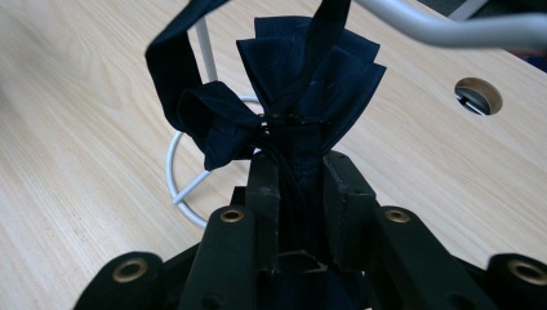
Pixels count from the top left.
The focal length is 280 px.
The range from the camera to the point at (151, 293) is 53 mm.
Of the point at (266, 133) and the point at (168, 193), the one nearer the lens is the point at (266, 133).
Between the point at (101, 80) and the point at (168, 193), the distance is 150 mm.
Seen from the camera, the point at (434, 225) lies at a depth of 239 mm.
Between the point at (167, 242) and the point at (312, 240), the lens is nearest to the point at (312, 240).
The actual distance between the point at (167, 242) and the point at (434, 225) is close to 224 mm.
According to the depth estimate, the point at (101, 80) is 291 mm from the camera.
